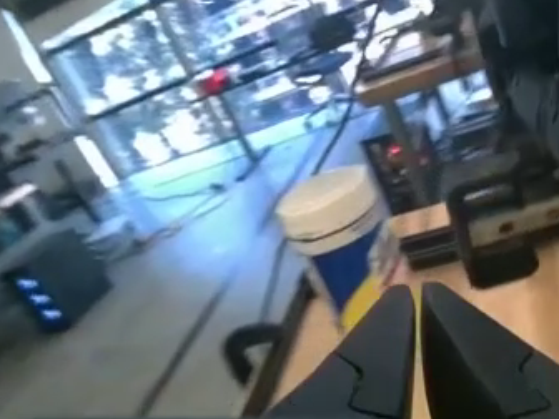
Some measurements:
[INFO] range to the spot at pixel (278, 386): 0.67m
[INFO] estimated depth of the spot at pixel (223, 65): 4.98m
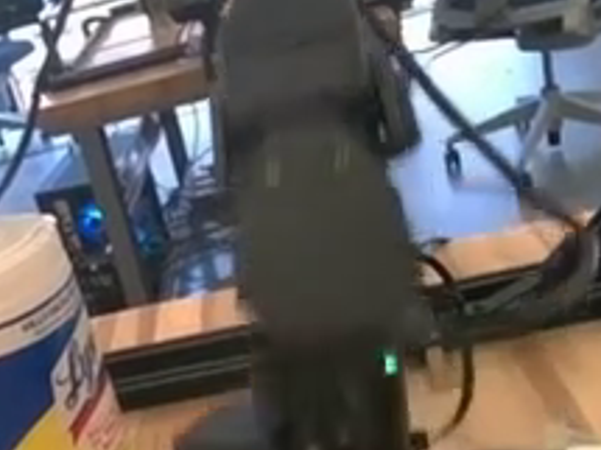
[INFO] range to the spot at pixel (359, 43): 0.40m
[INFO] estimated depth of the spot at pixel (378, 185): 0.32m
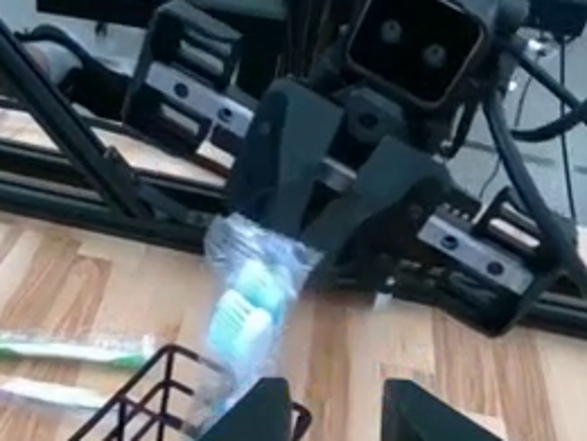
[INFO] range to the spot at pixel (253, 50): 0.90m
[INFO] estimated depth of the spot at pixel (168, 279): 0.52m
